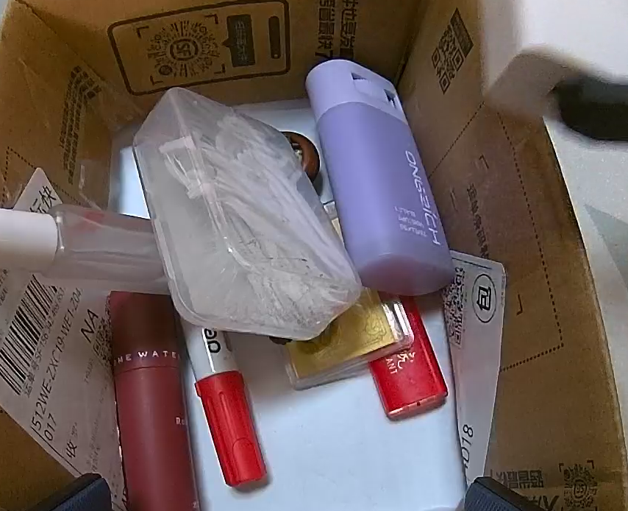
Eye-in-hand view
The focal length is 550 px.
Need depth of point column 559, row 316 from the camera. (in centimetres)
12.9 centimetres

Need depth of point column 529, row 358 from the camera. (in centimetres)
14.4 centimetres

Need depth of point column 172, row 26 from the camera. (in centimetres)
18.7 centimetres

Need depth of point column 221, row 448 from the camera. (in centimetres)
17.5 centimetres

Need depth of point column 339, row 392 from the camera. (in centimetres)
19.1 centimetres

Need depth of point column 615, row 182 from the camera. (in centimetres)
23.5 centimetres

